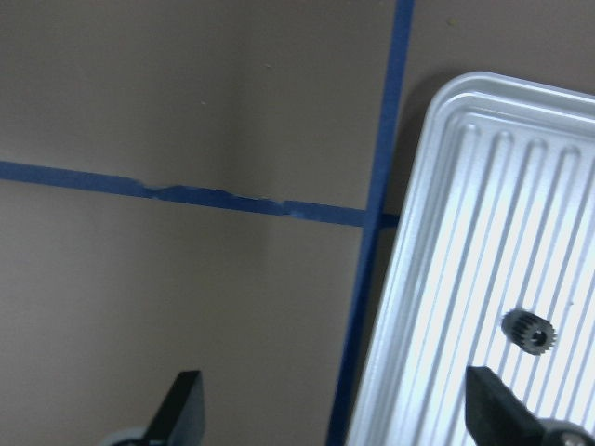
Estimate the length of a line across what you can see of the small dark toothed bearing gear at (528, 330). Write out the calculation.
Real span: about 2.0 cm
Opposite edges: (520, 346), (536, 315)
Span in the image = sqrt((536 - 520)^2 + (346 - 315)^2) = 35 px
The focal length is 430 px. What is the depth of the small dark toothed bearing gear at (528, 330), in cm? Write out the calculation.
Distance from the camera = focal length * real span / span in the image = 430 * 2.0 / 35 = 24.6 cm
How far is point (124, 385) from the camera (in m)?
0.257
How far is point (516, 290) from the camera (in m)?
0.257
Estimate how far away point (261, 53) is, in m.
0.236
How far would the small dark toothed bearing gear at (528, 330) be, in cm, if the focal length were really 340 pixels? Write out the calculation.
Distance from the camera = focal length * real span / span in the image = 340 * 2.0 / 35 = 19.4 cm
